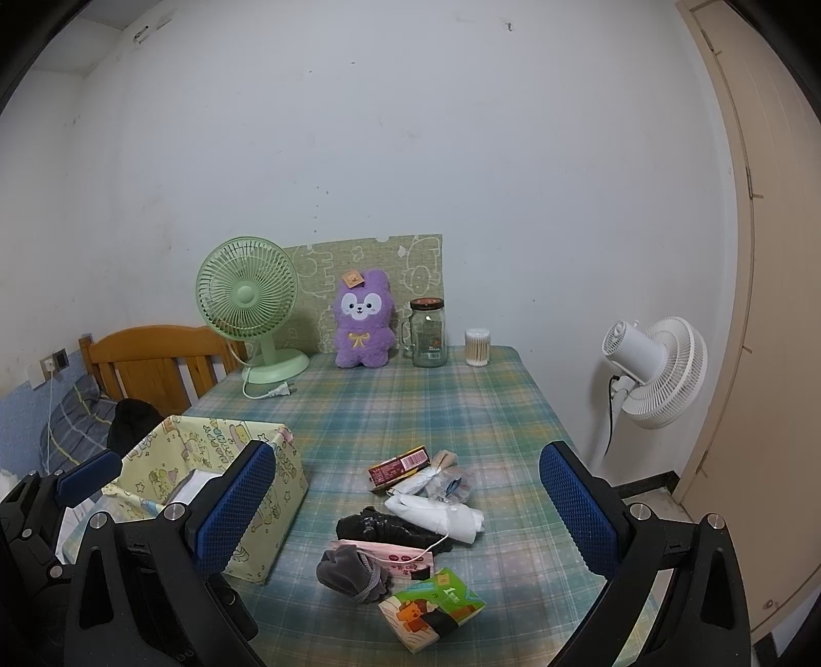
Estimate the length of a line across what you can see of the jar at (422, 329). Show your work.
True size ≈ 14.8 cm
Edge pixels: (421, 298), (425, 367)
Apparent size = √((425 − 421)² + (367 − 298)²) = 69 px
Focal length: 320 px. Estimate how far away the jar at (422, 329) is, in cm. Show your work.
Distance from the camera = focal length × true size / apparent size = 320 × 14.8 / 69 = 68.6 cm
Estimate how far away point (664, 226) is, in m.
0.635
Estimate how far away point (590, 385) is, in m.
0.818
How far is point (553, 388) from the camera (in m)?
0.826
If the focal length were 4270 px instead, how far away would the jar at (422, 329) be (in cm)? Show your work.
Distance from the camera = focal length × true size / apparent size = 4270 × 14.8 / 69 = 915.9 cm
